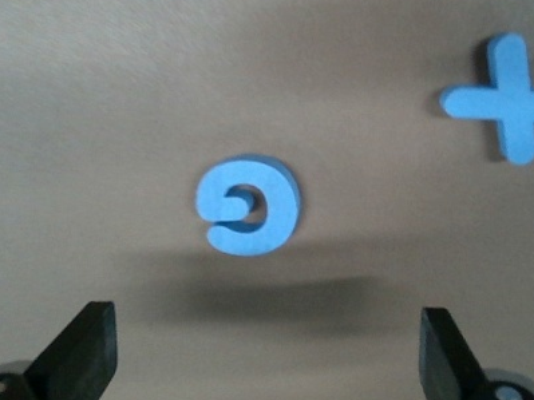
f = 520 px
The arm's lateral step to align the jaws with the curled blue letter is 1.4 centimeters left.
In the wrist camera frame, the gripper points at the curled blue letter by going up.
